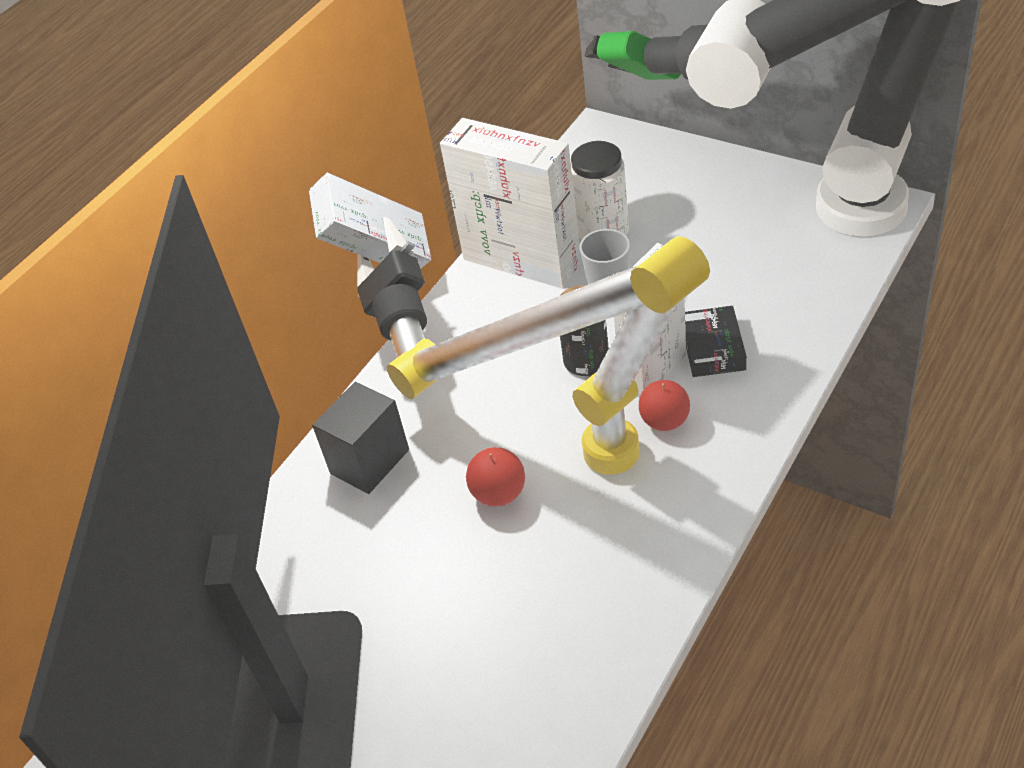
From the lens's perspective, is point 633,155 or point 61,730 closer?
point 61,730

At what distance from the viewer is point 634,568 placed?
4.695 feet

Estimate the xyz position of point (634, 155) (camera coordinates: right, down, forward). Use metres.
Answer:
(0.189, -0.352, 1.934)

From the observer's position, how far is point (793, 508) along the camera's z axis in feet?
7.99

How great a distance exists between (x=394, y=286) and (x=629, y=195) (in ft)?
1.49

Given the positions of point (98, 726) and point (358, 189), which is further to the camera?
point (358, 189)

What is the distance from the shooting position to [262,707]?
135.9 centimetres

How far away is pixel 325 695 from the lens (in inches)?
53.50

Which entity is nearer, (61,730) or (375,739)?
(61,730)

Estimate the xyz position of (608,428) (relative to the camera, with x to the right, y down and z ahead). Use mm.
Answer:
(114, 52, 1478)

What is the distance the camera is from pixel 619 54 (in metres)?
1.68

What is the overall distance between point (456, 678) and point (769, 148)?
38.91 inches

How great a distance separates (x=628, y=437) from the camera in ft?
4.97

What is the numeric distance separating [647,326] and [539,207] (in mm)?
438

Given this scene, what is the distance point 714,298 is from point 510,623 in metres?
0.56

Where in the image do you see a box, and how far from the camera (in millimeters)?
(714, 341), 1614 millimeters

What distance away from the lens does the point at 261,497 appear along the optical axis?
1352 millimetres

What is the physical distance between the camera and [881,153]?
64.88 inches
